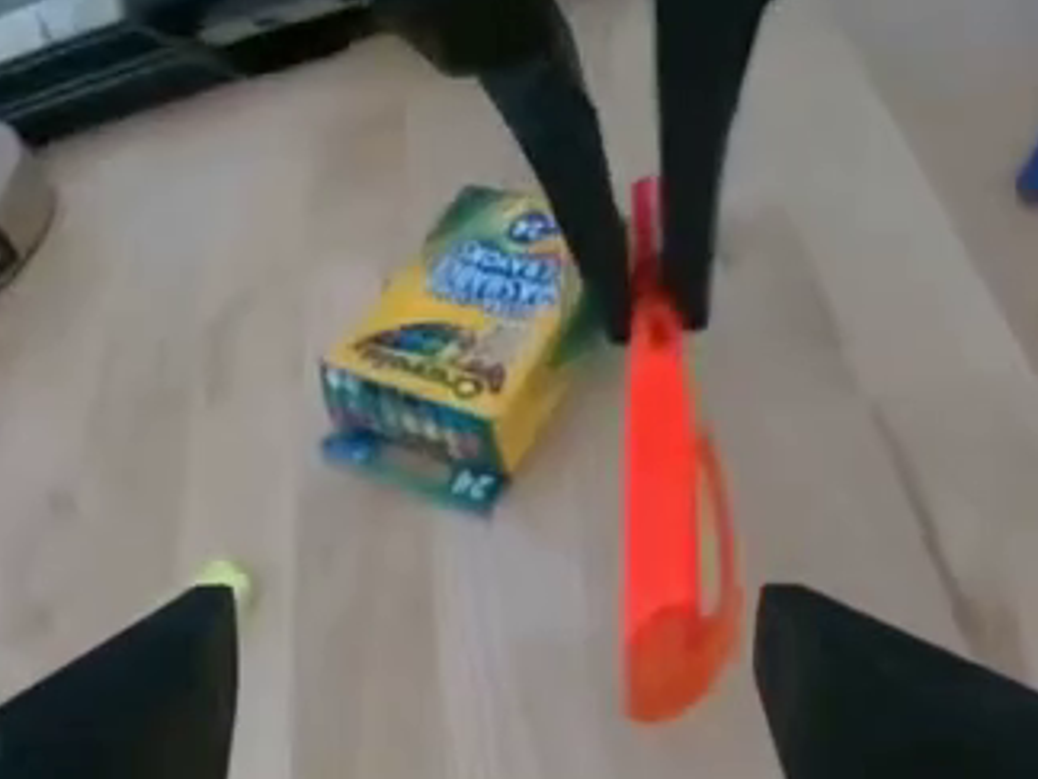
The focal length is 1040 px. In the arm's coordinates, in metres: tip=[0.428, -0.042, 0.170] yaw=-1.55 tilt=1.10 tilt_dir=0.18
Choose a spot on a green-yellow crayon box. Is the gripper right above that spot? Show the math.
Green-yellow crayon box: pixel (459, 344)
Going straight down, the gripper lands: below the picture
Offset right in the picture ≈ -0.037 m
Offset up in the picture ≈ 0.199 m
Picture right, in the arm's axes = (cos(yaw), sin(yaw)) = (cos(-1.55), sin(-1.55)) = (0.021, -1.000)
Picture up, in the arm's axes = (-sin(yaw), cos(yaw)) = (1.000, 0.021)
Move = offset right × picture right + offset up × picture up = -0.037 × (0.021, -1.000) + 0.199 × (1.000, 0.021) = (0.198, 0.041) m
New position = tip + move = (0.428, -0.042) + (0.198, 0.041) = (0.626, -0.001) m
Length of the move = √(0.198² + 0.041²) = 0.202 m
Lined up (within 0.02 m)? 0.202 ≥ 0.02, so no
